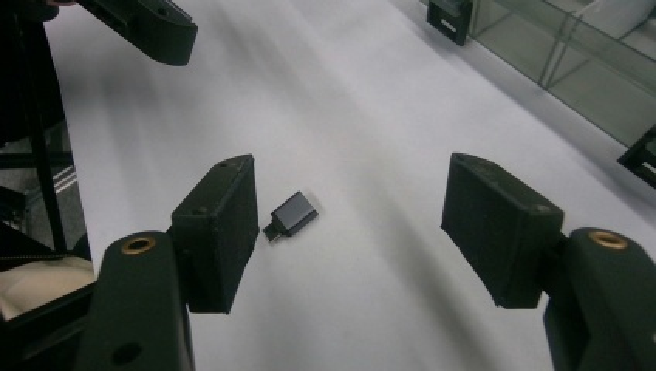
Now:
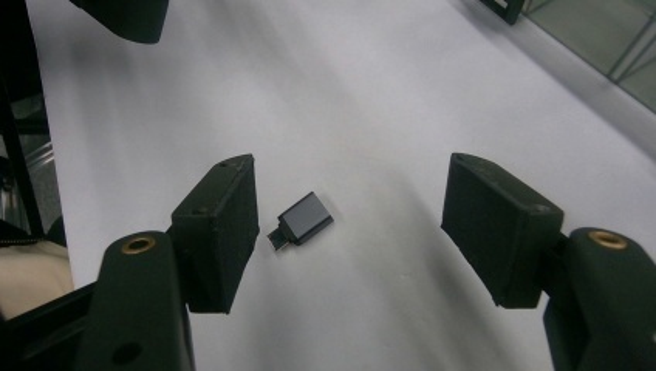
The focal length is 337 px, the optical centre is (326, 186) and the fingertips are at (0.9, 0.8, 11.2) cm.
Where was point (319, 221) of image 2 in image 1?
[306, 214]
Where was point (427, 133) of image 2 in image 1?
[396, 139]
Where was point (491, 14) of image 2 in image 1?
[444, 38]
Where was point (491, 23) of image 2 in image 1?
[445, 45]
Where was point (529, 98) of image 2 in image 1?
[478, 104]
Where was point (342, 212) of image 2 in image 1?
[326, 208]
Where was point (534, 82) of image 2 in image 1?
[482, 92]
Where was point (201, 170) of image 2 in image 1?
[204, 172]
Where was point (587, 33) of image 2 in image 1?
[518, 49]
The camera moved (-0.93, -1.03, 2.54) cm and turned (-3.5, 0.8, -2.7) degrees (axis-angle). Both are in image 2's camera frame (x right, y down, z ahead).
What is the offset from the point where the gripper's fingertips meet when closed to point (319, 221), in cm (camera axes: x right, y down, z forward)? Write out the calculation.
In image 1: (306, 214)
Lens distortion: small
With the camera's turn undone = (306, 214) rotated by (3.5, -0.8, 2.7) degrees = (301, 192)
Disparity in y = 192 - 221 = -29 px
Pixels from centre = 192 - 186 = 6 px
Depth = (focal length * move down - pixels from centre * move ahead) / disparity = (337 * (-1.03) - 6 * 2.54) / (-29) = (-347.11 - 15.24) / (-29) = -362.35 / (-29) = 12.5 cm
Right of the camera = (x - centre x) * depth / focal length = (319 - 326) * 12.5 / 337 = -0.3 cm
Down from the camera = (y - centre y) * depth / focal length = (221 - 186) * 12.5 / 337 = 1.3 cm
Offset = (right, down, depth) - fingertips = (-0.3, 1.3, 12.5) - (0.9, 0.8, 11.2) = (-1.2, 0.5, 1.3) cm
Between the fingers? maybe
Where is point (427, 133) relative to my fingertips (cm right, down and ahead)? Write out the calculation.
In image 1: (396, 139)
Lens distortion: small
With the camera's turn undone = (396, 139) rotated by (3.5, -0.8, 2.7) degrees = (394, 121)
Disparity in x = 394 - 427 = -33 px
Pixels from centre = 394 - 326 = 68 px
Depth = (focal length * move right - pixels from centre * move ahead) / disparity = (337 * (-0.93) - 68 * 2.54) / (-33) = (-313.41 - 172.72) / (-33) = -486.13 / (-33) = 14.7 cm
Right of the camera = (x - centre x) * depth / focal length = (427 - 326) * 14.7 / 337 = 4.4 cm
Down from the camera = (y - centre y) * depth / focal length = (133 - 186) * 14.7 / 337 = -2.3 cm
Offset = (right, down, depth) - fingertips = (4.4, -2.3, 14.7) - (0.9, 0.8, 11.2) = (3.5, -3.1, 3.5) cm
Between the fingers? no
